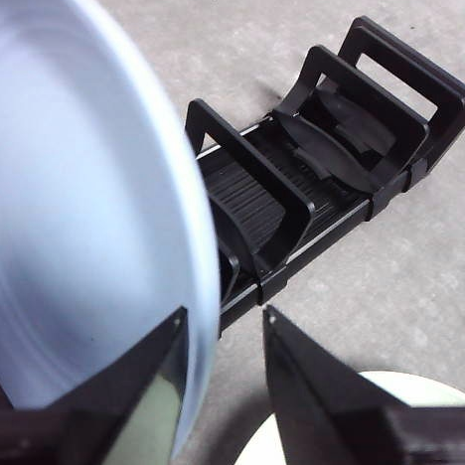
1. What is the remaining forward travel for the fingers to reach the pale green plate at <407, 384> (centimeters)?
9.0 cm
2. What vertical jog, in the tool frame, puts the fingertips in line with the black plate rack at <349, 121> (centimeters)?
Up by 2.7 cm
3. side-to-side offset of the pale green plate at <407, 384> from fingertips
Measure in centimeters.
Right by 10.0 cm
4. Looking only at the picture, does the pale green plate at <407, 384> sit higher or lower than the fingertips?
Lower
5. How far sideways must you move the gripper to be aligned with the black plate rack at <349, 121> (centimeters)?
Right by 9.7 cm
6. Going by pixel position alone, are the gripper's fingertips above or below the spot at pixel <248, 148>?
Below
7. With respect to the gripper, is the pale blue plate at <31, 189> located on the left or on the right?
Left
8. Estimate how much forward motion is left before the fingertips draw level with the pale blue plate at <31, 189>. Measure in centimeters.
7.6 cm
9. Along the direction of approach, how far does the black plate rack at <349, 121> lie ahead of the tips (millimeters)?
250 mm
